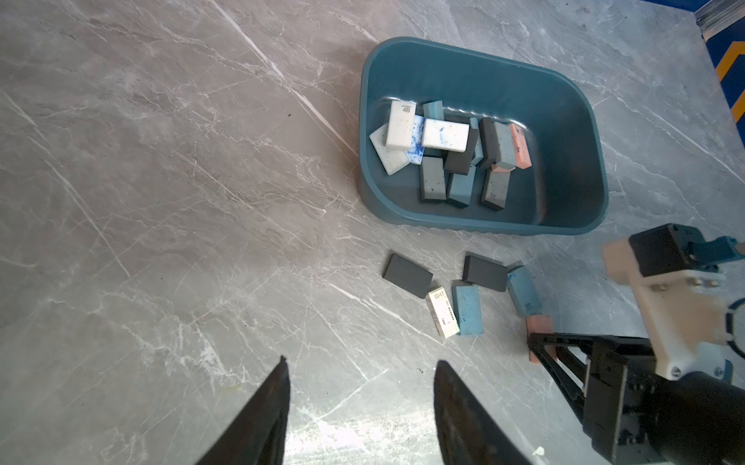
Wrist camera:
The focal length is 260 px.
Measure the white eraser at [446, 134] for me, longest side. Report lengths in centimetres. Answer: 4.5
